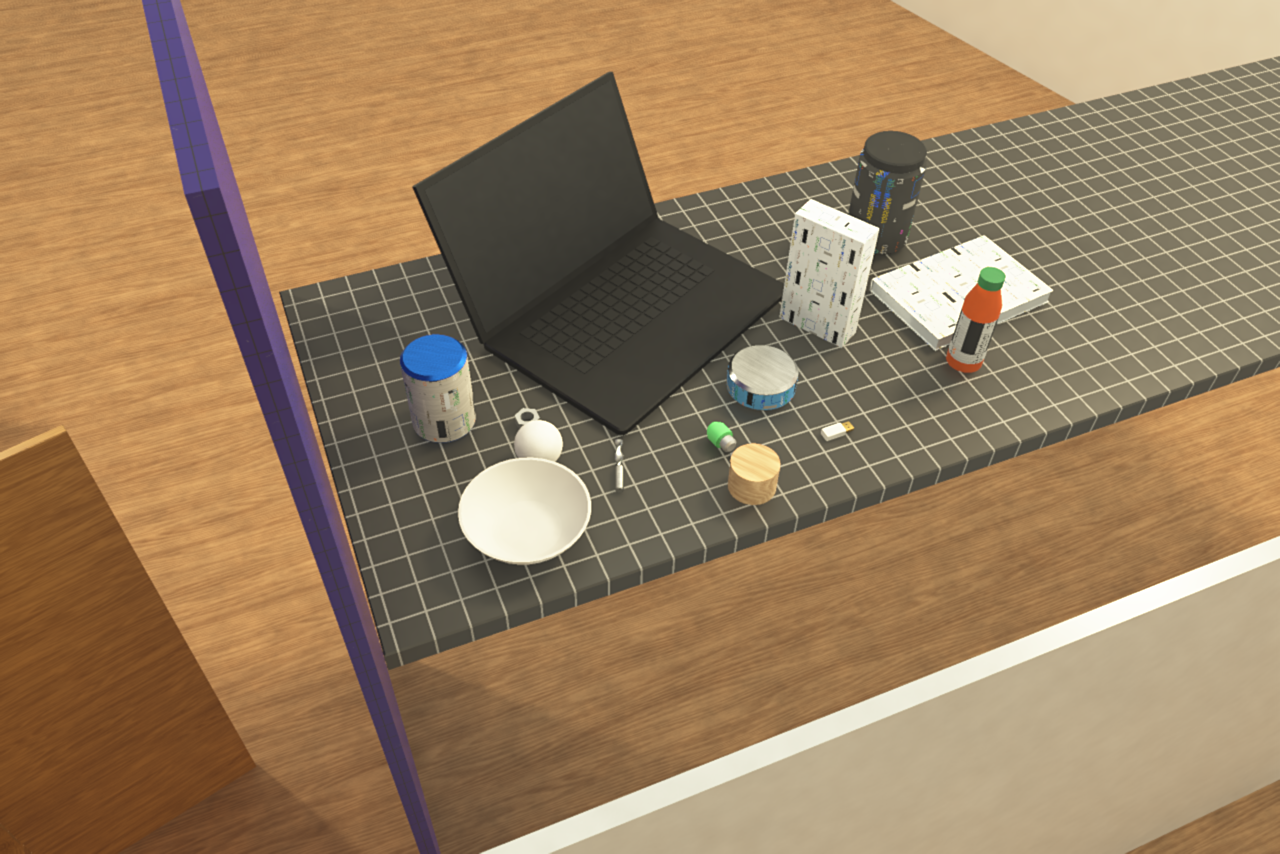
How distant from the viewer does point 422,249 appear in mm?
2942

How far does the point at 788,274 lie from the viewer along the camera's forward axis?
1.344m

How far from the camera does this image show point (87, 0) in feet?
12.716

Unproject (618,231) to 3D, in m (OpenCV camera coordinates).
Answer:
(-0.030, -0.270, 1.472)

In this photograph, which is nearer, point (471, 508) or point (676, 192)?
point (471, 508)

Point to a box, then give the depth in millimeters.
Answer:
(827, 272), 1302 millimeters

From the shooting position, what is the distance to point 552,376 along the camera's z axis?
1.303 meters

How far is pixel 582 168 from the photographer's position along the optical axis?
4.615ft

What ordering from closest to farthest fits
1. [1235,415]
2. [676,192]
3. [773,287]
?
1. [773,287]
2. [1235,415]
3. [676,192]

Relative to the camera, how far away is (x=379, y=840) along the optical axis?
1.846 meters

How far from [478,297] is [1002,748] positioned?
791 millimetres

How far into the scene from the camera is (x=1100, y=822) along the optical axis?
1580 millimetres

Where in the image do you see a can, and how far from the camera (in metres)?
(438, 388), 1.173 metres

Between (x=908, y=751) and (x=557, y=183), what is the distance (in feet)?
2.667

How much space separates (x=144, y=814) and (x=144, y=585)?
0.556 meters

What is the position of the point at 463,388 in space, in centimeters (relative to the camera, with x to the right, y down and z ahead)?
(-19.9, -4.3, 119.8)

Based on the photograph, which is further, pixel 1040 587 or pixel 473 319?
pixel 1040 587

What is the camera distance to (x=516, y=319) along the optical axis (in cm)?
137.2

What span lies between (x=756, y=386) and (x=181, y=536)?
1531 mm
